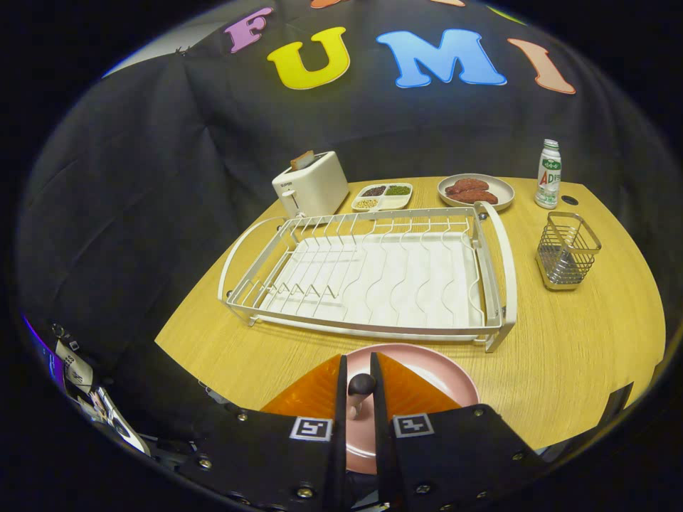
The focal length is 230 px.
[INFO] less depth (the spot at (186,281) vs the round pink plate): The round pink plate
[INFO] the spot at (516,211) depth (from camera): 41.0 cm
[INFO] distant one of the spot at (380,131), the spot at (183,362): The spot at (380,131)
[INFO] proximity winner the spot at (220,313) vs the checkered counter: Not in this picture
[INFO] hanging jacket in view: No
